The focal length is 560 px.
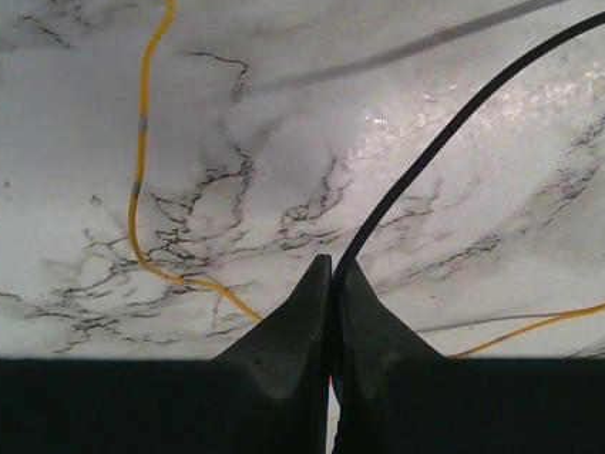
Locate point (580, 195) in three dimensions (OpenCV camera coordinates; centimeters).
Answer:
(8.5, -1.0, 16.5)

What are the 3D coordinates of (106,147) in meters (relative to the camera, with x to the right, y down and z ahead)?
(-0.052, -0.021, 0.150)

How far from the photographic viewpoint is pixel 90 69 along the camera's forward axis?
0.449 feet

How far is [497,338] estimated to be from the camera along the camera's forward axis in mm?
203

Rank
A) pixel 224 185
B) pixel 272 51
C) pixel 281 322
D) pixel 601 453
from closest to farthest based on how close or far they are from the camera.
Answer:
pixel 601 453
pixel 281 322
pixel 272 51
pixel 224 185

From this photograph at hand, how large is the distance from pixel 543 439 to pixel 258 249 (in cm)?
14.5

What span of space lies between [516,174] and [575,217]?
28 millimetres

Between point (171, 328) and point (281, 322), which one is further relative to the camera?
point (171, 328)

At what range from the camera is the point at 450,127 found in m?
0.149

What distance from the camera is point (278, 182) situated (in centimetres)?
15.9

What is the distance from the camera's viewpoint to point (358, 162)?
155mm

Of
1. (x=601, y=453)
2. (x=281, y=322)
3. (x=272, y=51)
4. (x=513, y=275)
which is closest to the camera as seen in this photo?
(x=601, y=453)

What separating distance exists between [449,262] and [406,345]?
99 millimetres

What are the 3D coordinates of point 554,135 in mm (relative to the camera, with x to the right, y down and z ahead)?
(71, -26, 151)

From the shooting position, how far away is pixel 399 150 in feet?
0.502

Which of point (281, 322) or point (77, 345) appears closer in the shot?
point (281, 322)

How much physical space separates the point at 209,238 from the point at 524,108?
0.321 feet

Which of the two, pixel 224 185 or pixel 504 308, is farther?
pixel 504 308

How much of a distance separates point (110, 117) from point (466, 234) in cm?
10.9

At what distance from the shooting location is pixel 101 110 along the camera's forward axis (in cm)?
14.4

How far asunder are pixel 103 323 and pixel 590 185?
0.530 ft

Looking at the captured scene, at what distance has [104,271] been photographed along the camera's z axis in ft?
0.581

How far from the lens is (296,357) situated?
8.2 cm
